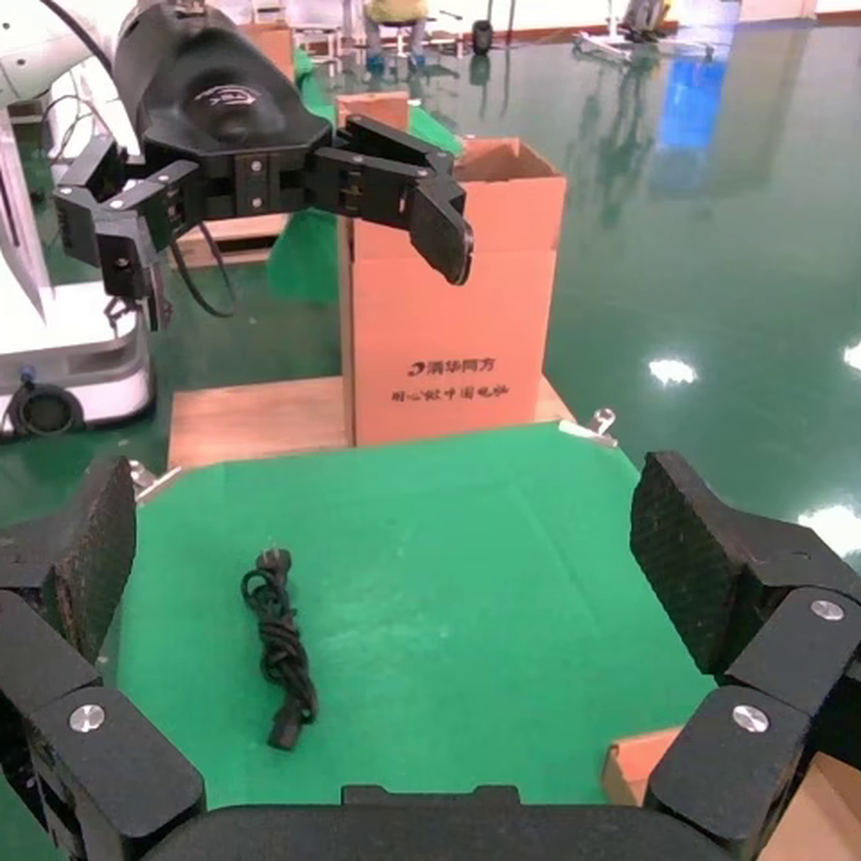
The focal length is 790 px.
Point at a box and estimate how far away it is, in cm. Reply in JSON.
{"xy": [442, 339], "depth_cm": 159.6}
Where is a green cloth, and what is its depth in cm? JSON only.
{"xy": [494, 646], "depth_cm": 70.6}
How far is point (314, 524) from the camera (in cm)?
85.5
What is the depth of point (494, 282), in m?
1.523
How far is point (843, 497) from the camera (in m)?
1.722
